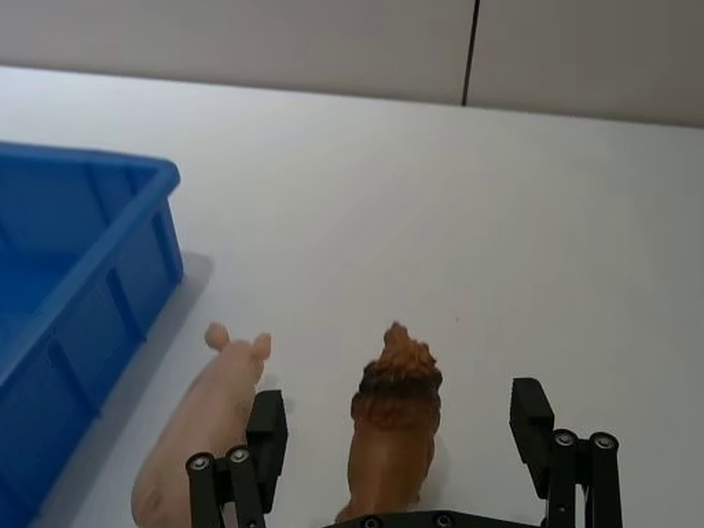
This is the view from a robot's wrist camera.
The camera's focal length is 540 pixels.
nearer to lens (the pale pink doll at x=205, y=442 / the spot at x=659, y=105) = The pale pink doll at x=205, y=442.
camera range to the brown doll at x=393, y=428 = 20 cm.
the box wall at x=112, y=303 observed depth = 26 cm.
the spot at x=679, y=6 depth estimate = 43 cm.
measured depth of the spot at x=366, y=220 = 38 cm.
